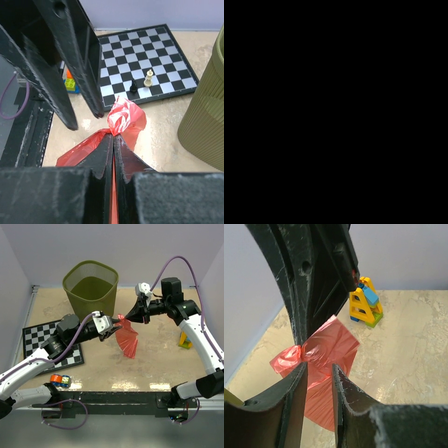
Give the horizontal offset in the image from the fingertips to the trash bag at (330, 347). Right: 10 millimetres
